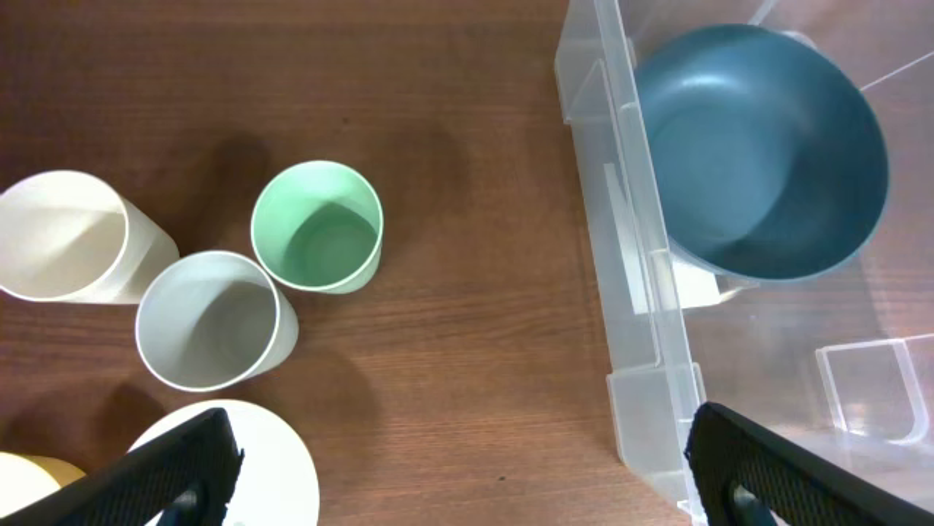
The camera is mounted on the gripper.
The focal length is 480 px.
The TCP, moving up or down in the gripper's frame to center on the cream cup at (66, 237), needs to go 2 in down.
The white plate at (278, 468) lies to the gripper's left.
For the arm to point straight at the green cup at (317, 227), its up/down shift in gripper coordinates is 2 in down.
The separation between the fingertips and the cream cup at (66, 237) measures 13 in.
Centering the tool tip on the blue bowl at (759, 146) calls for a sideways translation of 10 in to the right.
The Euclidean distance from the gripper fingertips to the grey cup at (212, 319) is 11 in.
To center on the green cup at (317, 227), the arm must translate left.
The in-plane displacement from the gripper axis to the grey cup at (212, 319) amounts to 7 in to the left and 4 in down.
